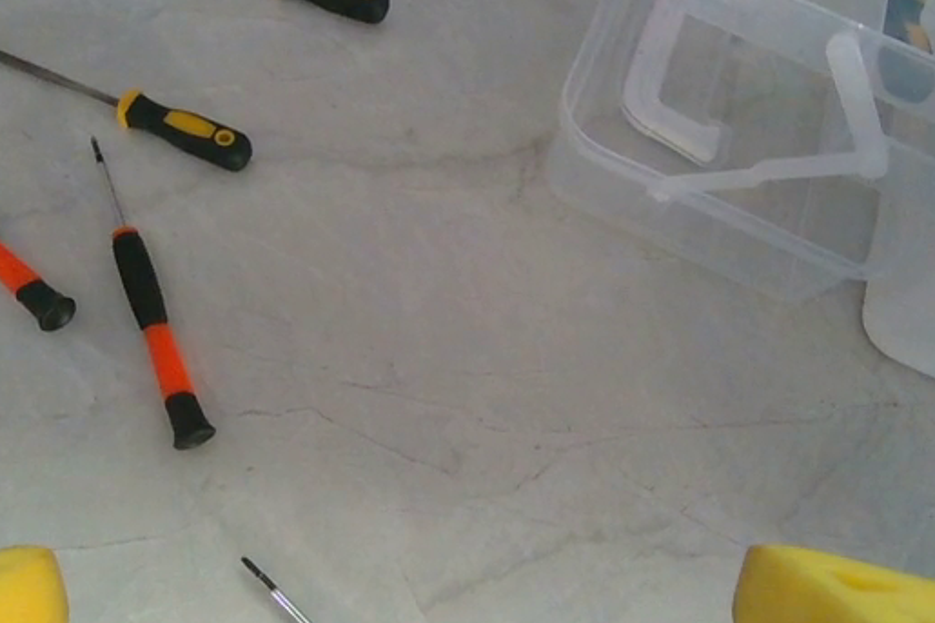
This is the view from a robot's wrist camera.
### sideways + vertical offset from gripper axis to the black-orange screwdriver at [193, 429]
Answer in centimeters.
Aligning the claw with the black-orange screwdriver at [193, 429] in the gripper's own frame takes 7.4 centimeters to the left and 7.8 centimeters down.

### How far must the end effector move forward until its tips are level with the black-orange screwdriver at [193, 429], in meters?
The black-orange screwdriver at [193, 429] lies ahead of the gripper tips, along the gripper axis, by 0.147 meters.

